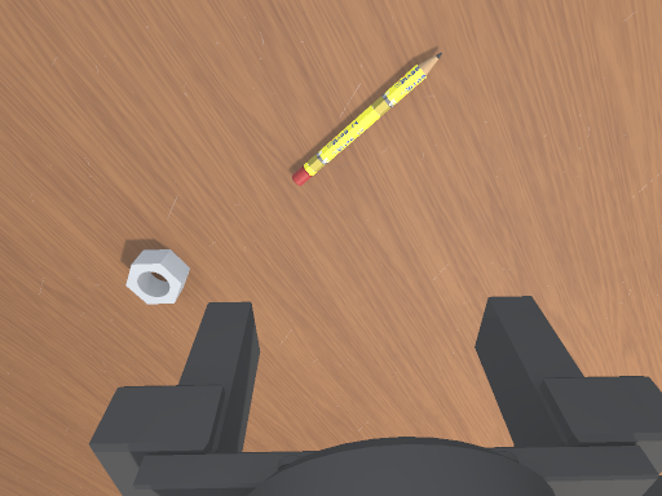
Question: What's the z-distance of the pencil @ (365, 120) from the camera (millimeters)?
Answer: Its depth is about 244mm.

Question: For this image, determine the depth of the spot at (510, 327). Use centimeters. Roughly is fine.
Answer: 10cm from the camera.

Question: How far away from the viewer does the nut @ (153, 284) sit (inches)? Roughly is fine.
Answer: Maybe 13in.

